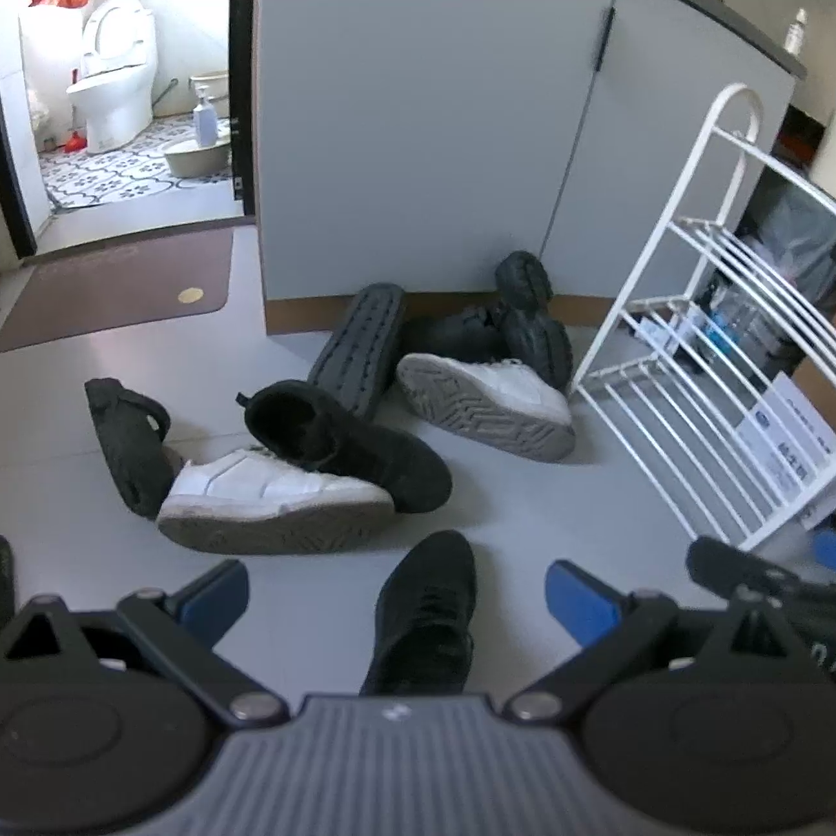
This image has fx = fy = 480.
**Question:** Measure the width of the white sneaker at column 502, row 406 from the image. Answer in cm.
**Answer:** about 12.8 centimetres

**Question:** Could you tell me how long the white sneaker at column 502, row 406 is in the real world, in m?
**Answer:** about 0.279 metres

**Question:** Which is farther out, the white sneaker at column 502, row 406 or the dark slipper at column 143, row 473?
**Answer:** the white sneaker

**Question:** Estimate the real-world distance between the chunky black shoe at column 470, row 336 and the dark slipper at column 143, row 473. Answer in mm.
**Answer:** about 556 millimetres

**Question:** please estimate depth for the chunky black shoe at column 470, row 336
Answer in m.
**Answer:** about 0.789 metres

